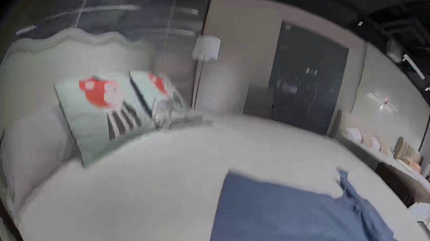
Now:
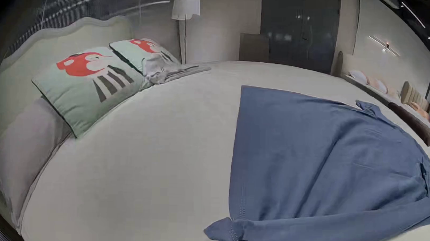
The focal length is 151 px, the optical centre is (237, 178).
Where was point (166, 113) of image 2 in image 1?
[161, 173]
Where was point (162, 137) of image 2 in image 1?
[153, 199]
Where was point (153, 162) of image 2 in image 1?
[143, 221]
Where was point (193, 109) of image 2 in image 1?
[183, 176]
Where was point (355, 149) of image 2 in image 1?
[309, 232]
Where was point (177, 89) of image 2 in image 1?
[176, 144]
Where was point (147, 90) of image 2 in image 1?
[152, 135]
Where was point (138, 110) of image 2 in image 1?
[140, 159]
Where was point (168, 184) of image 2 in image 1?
out of view
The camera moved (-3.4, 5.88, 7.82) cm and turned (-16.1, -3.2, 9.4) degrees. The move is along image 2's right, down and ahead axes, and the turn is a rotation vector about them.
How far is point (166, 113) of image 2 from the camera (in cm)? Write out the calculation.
Same point in image 1: (161, 173)
Lens distortion: too large to triangulate
Depth by eye ≈ 29.5 cm
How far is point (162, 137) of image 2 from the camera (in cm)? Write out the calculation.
Same point in image 1: (153, 199)
Lens distortion: too large to triangulate
Depth by eye ≈ 23.2 cm
